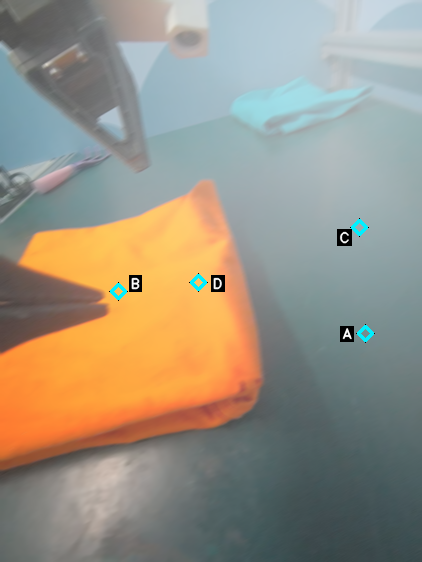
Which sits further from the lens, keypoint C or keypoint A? keypoint C
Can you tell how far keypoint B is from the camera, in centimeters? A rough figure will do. 19
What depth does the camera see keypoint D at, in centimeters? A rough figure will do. 17
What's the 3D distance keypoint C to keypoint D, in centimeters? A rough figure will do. 16
